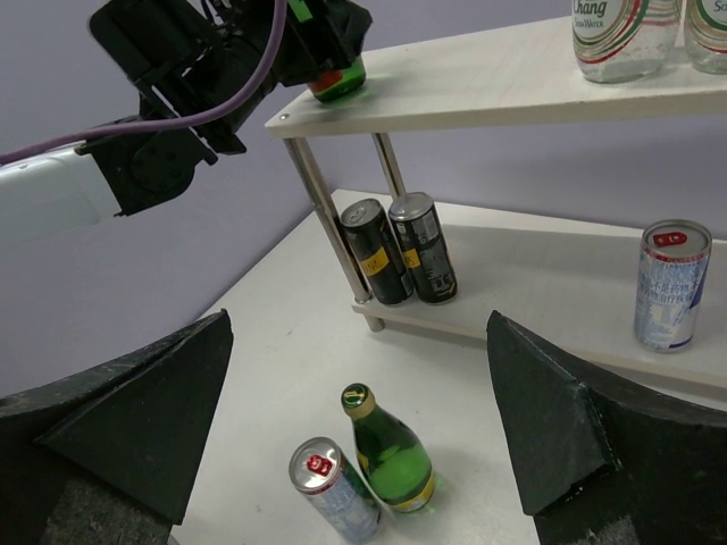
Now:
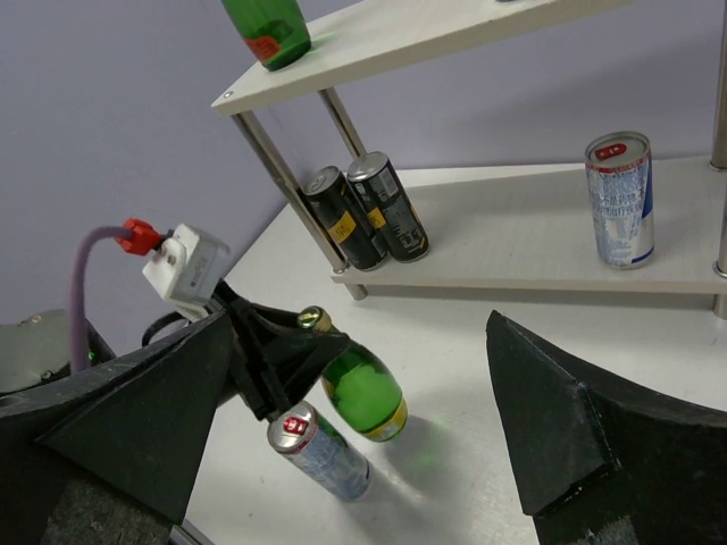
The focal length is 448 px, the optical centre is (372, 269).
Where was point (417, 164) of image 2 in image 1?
[446, 198]
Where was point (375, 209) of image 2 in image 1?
[412, 250]
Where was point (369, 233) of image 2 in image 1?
[400, 270]
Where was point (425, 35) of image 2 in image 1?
[507, 101]
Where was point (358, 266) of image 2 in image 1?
[382, 300]
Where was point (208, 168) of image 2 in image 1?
[236, 172]
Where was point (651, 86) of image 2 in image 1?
[701, 165]
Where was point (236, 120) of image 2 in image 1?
[287, 144]
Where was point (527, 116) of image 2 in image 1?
[569, 172]
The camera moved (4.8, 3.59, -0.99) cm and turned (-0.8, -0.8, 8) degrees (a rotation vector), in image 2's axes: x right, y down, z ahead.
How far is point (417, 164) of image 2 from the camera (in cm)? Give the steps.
Match in image 1: (446, 198)
Lens distortion: small
With the camera's turn undone = (446, 198) rotated by (0.8, 0.8, -8) degrees = (442, 181)
Parallax in x = 442 - 417 = 25 px
Pixels from centre = 442 - 372 = 70 px
Depth = (focal length * move right - pixels from centre * move ahead) / parallax = (448 * 4.8 - 70 * (-0.99)) / 25 = (2150.4 - (-69.3)) / 25 = 2219.7 / 25 = 88.8 cm
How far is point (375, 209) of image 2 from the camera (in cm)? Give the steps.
Match in image 1: (412, 250)
Lens distortion: small
With the camera's turn undone = (412, 250) rotated by (0.8, 0.8, -8) degrees = (415, 238)
Parallax in x = 415 - 375 = 40 px
Pixels from centre = 415 - 372 = 43 px
Depth = (focal length * move right - pixels from centre * move ahead) / parallax = (448 * 4.8 - 43 * (-0.99)) / 40 = (2150.4 - (-42.57)) / 40 = 2192.97 / 40 = 54.8 cm
